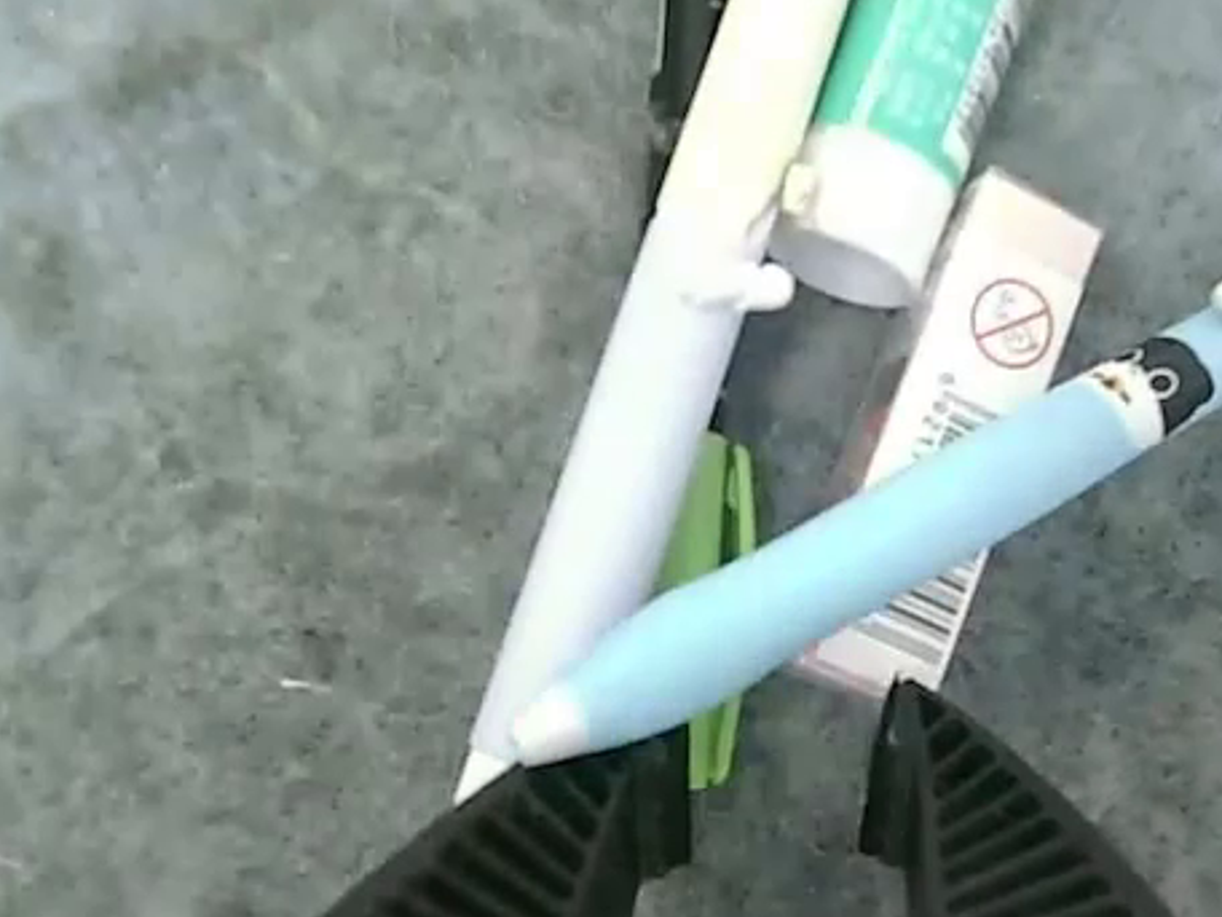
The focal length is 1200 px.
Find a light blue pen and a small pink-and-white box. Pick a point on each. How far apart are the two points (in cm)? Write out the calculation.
Light blue pen: at (979, 494), depth ≈ 11.8 cm
Small pink-and-white box: at (974, 414), depth ≈ 12.7 cm
Gap in the image plane ≈ 0.9 cm
Depth gap = 12.7 - 11.8 = 0.9 cm
Total distance = √(gap in the image plane² + depth gap²) = √(0.9² + 0.9²) = 1.3 cm
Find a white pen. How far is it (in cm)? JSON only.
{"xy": [682, 315], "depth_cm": 11.7}
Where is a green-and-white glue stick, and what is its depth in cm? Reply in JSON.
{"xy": [939, 52], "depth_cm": 12.5}
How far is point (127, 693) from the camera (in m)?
0.13
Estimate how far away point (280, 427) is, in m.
0.13
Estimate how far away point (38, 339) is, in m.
0.13
